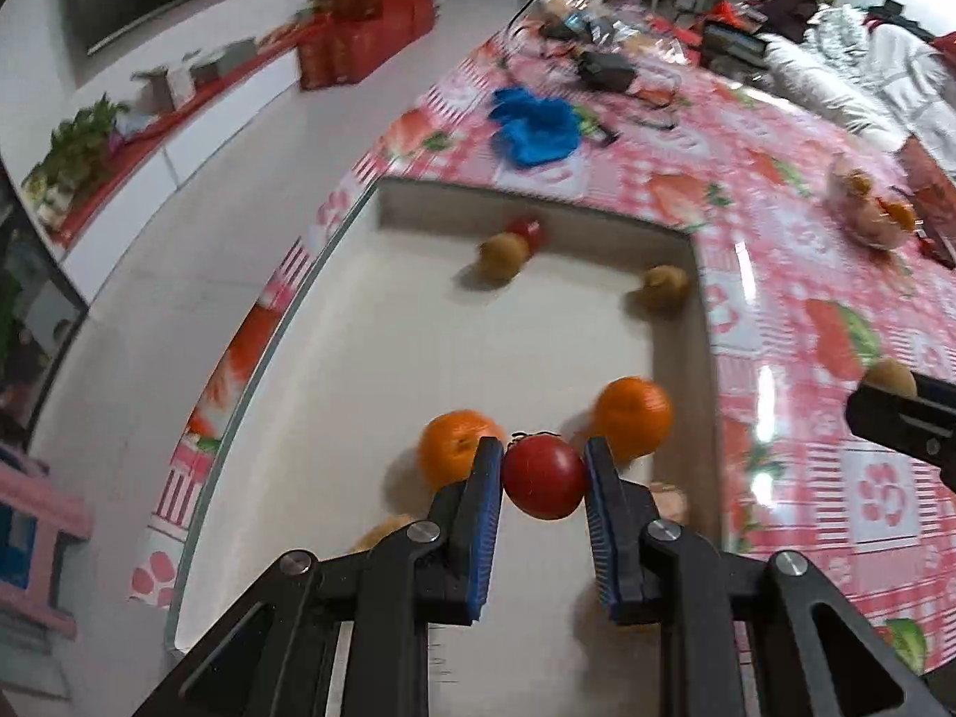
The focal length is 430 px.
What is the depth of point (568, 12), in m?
0.84
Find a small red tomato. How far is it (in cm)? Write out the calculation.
Pixel: (541, 469)
Edges: (508, 448), (579, 503)
Apparent size = √((579 − 508)² + (503 − 448)²) = 90 px
True size ≈ 2.5 cm
Distance from the camera = focal length × true size / apparent size = 430 × 2.5 / 90 = 11.9 cm
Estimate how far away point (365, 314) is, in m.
0.23
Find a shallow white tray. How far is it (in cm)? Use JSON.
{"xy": [395, 337], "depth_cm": 22.1}
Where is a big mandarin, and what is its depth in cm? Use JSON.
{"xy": [448, 441], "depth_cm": 15.7}
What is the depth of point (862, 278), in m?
0.31
